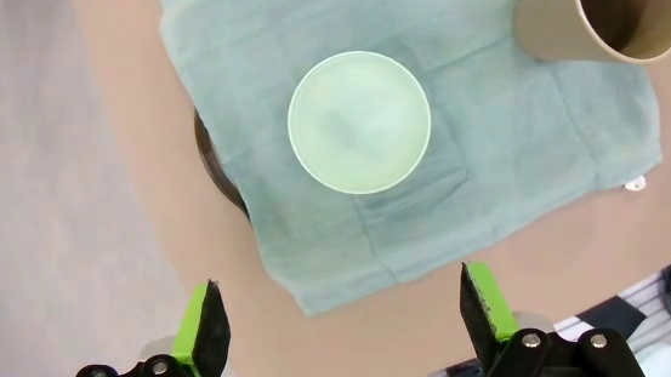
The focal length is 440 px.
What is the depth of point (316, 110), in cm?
38.4
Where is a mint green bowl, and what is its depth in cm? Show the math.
Pixel: (358, 120)
Edge pixels: (288, 123), (431, 123)
Size in the image = 431 - 288 = 143 px
True size ~ 11.6 cm
Distance from the camera = focal length * true size / size in the image = 440 * 11.6 / 143 = 35.7 cm
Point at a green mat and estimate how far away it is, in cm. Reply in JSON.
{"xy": [487, 16], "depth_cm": 38.1}
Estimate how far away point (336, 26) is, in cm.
38.9
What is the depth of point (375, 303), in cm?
42.5
